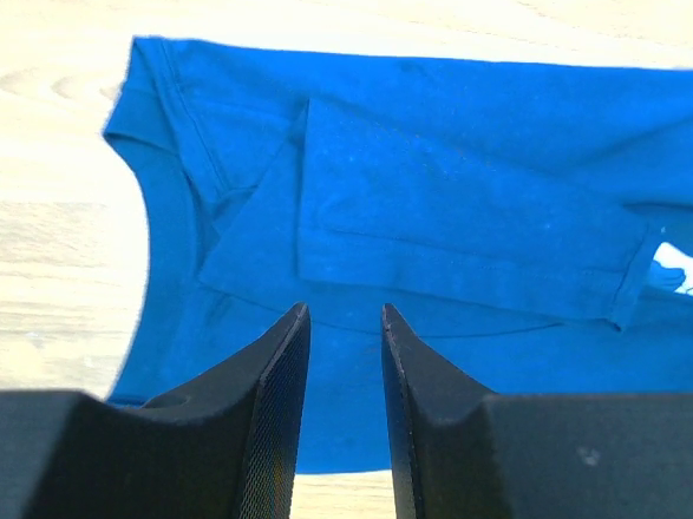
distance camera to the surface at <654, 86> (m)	0.237
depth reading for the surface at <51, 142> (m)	0.235
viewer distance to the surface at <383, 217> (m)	0.223
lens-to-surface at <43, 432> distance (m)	0.033
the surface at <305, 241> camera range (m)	0.222
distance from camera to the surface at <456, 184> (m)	0.222
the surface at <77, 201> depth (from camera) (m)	0.237
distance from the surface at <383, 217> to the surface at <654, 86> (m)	0.164
